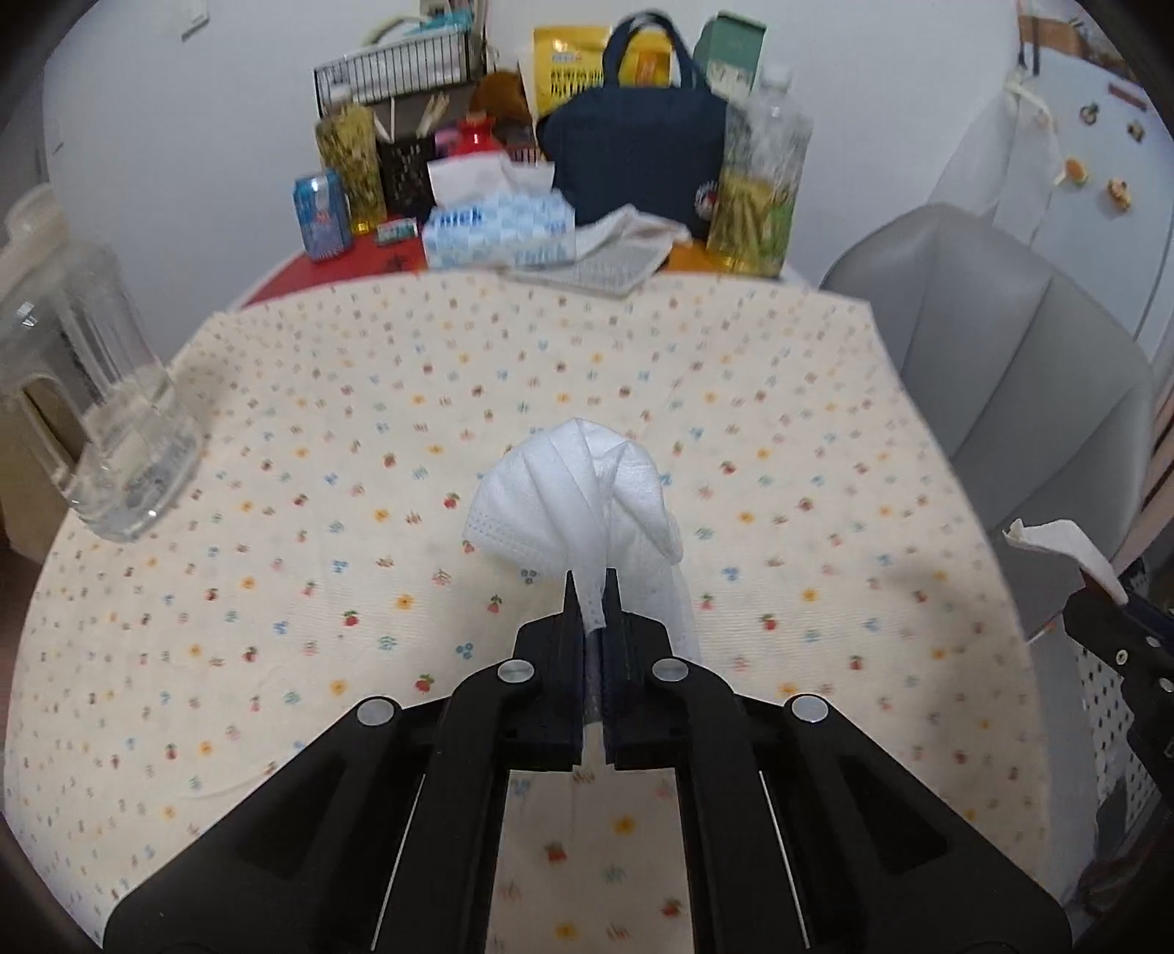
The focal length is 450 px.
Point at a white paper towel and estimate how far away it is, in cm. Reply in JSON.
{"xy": [580, 485], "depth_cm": 13.2}
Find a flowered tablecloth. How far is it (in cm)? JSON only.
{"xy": [293, 514], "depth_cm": 20.1}
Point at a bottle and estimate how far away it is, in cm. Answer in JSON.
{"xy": [760, 177], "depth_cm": 34.2}
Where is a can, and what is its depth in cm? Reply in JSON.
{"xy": [323, 213], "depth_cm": 40.6}
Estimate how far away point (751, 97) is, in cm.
29.8
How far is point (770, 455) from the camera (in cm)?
24.1
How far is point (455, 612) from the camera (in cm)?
17.4
